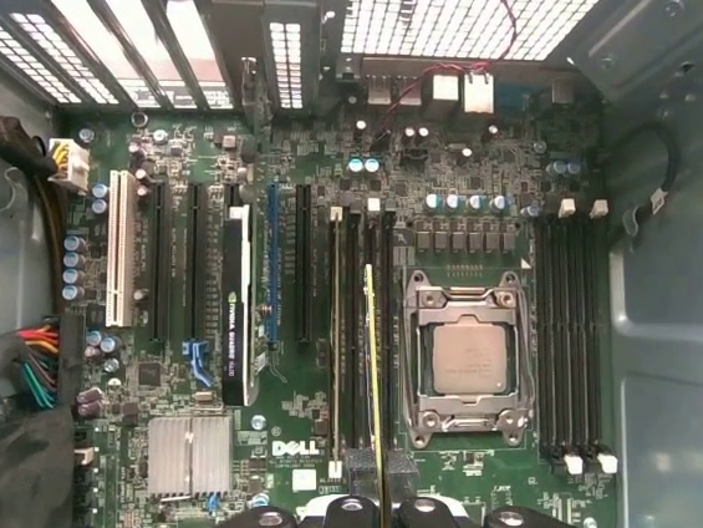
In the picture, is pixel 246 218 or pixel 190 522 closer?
pixel 246 218

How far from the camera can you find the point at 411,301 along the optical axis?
29.0 cm

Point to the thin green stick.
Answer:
[373,390]

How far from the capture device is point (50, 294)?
10.67 inches

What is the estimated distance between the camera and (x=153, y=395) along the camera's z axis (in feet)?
0.900

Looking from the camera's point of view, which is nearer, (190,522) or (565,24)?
(565,24)

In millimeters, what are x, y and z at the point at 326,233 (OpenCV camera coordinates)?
(-15, -18, 290)

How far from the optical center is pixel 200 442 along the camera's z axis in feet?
0.866

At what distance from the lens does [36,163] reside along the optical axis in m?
0.239

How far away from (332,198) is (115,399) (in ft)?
0.554

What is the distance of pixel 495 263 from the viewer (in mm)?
298

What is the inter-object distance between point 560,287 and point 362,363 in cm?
12.9

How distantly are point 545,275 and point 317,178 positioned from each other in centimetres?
14.9

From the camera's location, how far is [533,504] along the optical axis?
0.284m

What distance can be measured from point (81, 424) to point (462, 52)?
29.1cm

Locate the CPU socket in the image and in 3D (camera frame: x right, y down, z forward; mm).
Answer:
(468, 358), at (67, 54, 283)

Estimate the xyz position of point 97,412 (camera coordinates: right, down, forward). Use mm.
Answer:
(-142, 83, 269)

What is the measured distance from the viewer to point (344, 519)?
0.352 feet
